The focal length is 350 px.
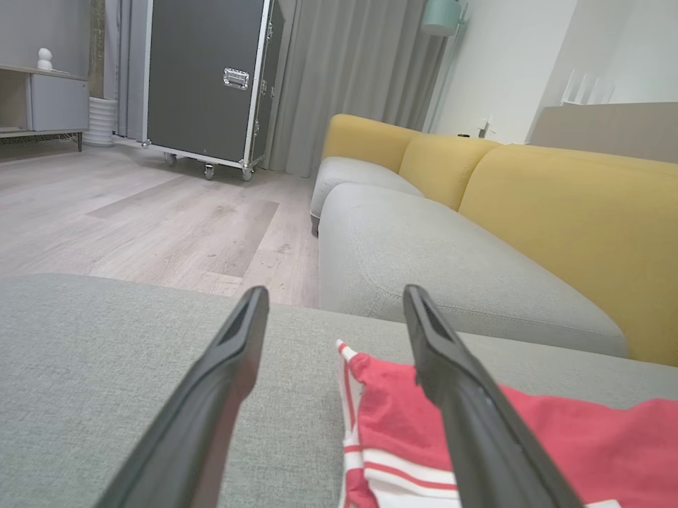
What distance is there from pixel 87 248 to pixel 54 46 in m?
2.163

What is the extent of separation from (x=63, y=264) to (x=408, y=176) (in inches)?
79.30

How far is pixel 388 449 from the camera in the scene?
0.187 m

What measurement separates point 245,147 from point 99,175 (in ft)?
2.930

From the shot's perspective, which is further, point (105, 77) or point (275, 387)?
point (105, 77)

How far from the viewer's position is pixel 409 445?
7.64 inches

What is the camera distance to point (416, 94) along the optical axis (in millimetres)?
3382

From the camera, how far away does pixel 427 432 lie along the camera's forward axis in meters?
0.203

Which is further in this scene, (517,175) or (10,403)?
(517,175)

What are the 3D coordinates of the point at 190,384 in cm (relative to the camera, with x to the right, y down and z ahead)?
(-3.0, 2.6, 6.7)

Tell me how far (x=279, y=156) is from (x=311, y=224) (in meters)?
1.696

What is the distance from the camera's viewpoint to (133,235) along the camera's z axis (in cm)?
131.2

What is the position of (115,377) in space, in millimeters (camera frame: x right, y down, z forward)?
(-151, 84, 223)

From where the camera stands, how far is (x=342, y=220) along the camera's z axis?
3.342 ft

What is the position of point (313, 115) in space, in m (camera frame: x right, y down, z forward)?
(-0.250, -1.330, 3.353)

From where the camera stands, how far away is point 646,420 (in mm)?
252

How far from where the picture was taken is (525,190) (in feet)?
3.827

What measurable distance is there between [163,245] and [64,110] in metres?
1.569

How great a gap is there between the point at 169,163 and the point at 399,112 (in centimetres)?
215.0

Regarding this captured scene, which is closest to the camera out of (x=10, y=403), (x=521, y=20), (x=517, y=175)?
(x=10, y=403)

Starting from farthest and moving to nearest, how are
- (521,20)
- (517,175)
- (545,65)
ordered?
(521,20)
(545,65)
(517,175)

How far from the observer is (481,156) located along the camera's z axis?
62.61 inches

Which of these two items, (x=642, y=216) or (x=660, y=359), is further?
(x=642, y=216)
